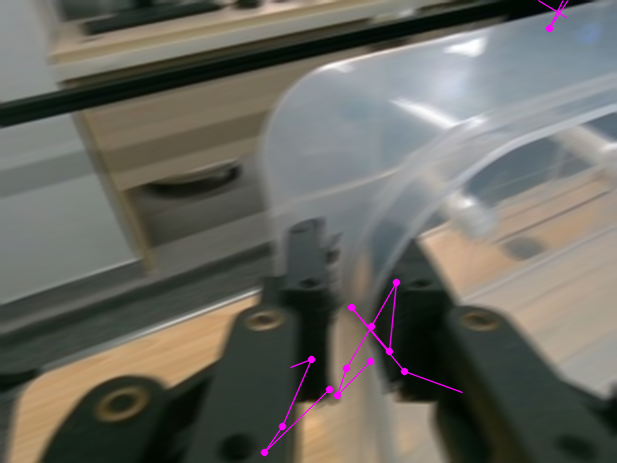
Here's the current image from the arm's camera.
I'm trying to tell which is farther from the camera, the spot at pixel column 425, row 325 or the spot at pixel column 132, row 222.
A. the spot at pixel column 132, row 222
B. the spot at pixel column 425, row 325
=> A
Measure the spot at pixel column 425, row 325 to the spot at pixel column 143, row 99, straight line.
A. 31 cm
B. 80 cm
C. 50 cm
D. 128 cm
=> D
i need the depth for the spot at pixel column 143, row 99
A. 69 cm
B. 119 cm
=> B
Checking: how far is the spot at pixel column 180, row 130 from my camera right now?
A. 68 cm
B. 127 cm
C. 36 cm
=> B
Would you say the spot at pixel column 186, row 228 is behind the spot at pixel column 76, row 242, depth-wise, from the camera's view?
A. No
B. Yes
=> B
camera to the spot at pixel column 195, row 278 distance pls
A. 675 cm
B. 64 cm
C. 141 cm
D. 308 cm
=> C
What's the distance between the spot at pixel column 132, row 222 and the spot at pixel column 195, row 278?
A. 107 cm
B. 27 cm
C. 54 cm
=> B
